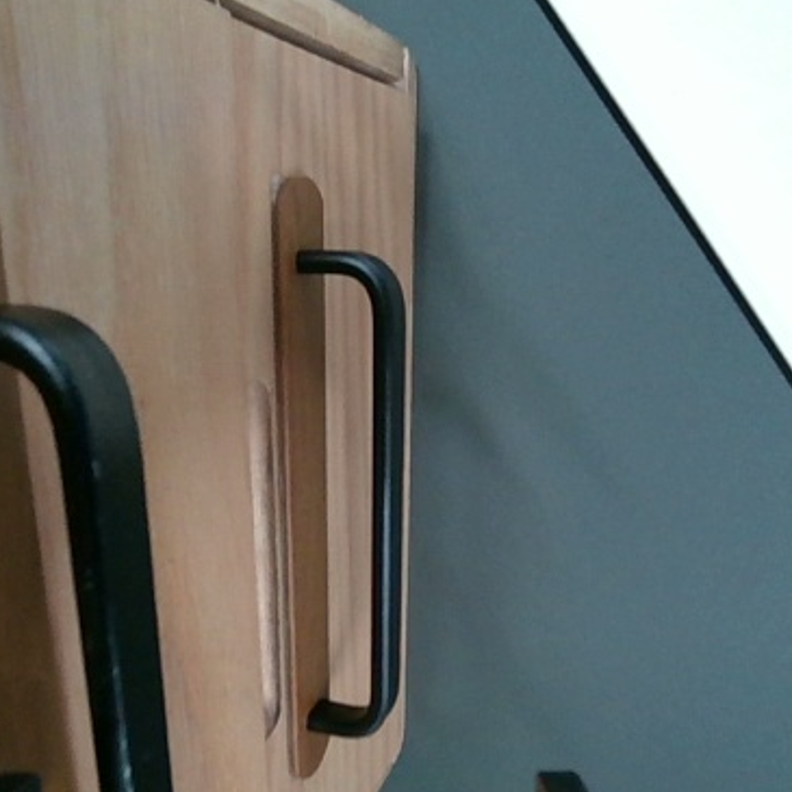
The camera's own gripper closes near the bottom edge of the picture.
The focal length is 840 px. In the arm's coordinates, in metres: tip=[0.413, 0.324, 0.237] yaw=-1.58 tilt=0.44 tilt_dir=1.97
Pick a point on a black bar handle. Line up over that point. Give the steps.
Black bar handle: pixel (66, 359)
Where the gripper would land: (538, 460)
Offset right in the image ~ -0.018 m
Offset up in the image ~ 0.082 m
Image right, in the arm's axes = (cos(yaw), sin(yaw)) = (cos(-1.58), sin(-1.58)) = (-0.009, -1.000)
Image up, in the arm's axes = (-sin(yaw), cos(yaw)) = (1.000, -0.009)
Move = offset right * image right + offset up * image up = -0.018 * (-0.009, -1.000) + 0.082 * (1.000, -0.009) = (0.082, 0.017) m
Target = tip + move = (0.413, 0.324) + (0.082, 0.017) = (0.495, 0.341) m
Distance to move = sqrt(0.082**2 + 0.017**2) = 0.084 m
Lined up already (within 0.02 m)? 0.084 >= 0.02, so no
